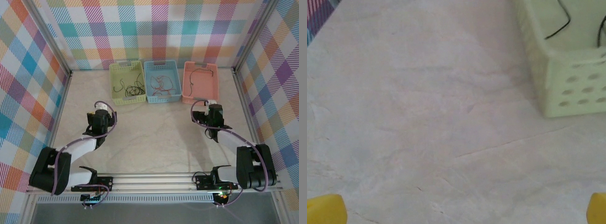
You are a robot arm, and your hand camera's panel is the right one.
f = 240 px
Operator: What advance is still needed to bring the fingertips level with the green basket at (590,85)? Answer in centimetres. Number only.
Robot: 9.8
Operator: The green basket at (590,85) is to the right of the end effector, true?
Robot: Yes
